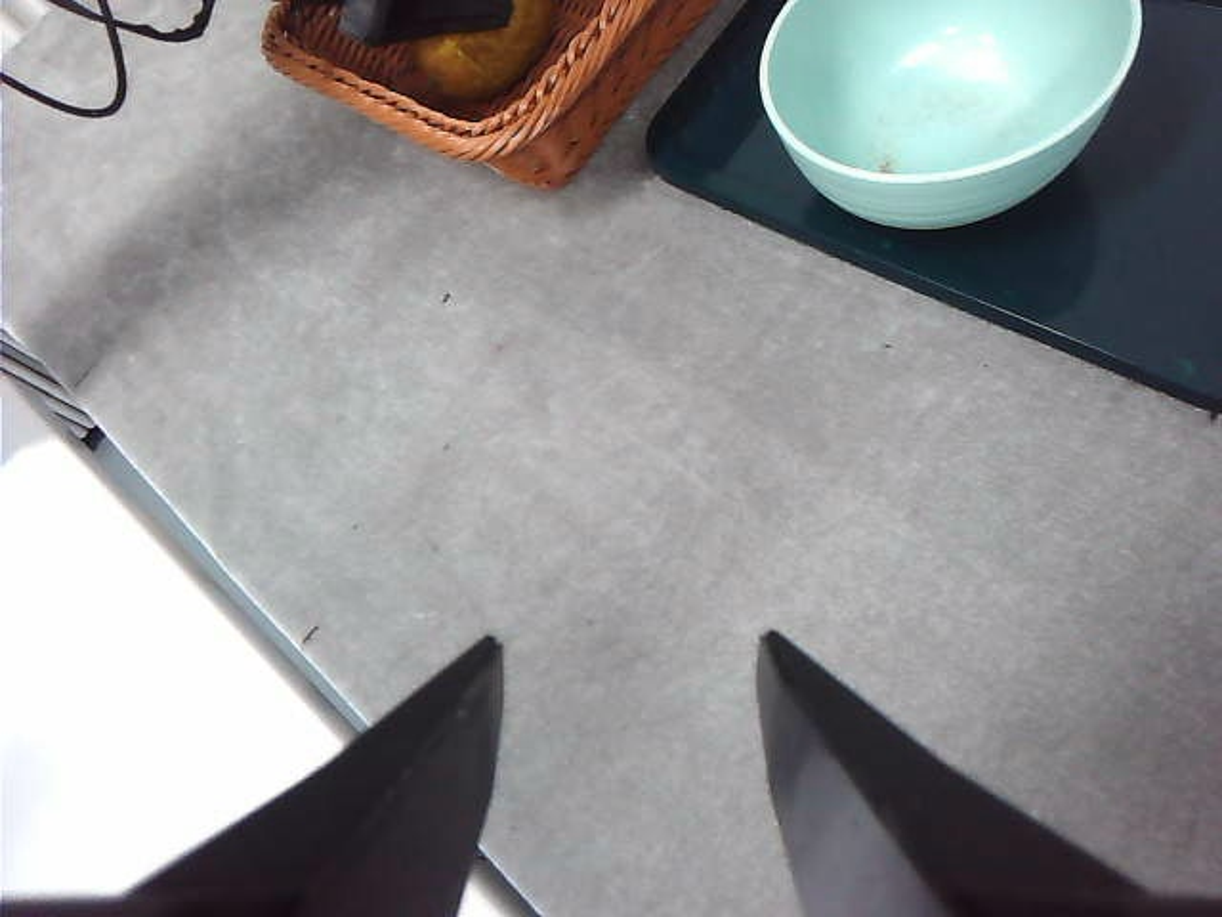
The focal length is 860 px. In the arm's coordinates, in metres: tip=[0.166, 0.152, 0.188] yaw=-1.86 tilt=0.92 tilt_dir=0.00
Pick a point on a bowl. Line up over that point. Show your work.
Bowl: pixel (948, 96)
Spot straight below the gripper: (821, 804)
Error right in the picture ~ 0.078 m
Error up in the picture ~ 0.259 m
Picture right, in the arm's axes = (cos(yaw), sin(yaw)) = (cos(-1.86), sin(-1.86)) = (-0.285, -0.958)
Picture up, in the arm's axes = (-sin(yaw), cos(yaw)) = (0.958, -0.285)
Move = error right * picture right + error up * picture up = 0.078 * (-0.285, -0.958) + 0.259 * (0.958, -0.285) = (0.226, -0.149) m
Target = tip + move = (0.166, 0.152) + (0.226, -0.149) = (0.392, 0.003) m
Distance to move = sqrt(0.226**2 + (-0.149)**2) = 0.271 m
Already lined up (within 0.02 m)? 0.271 >= 0.02, so no
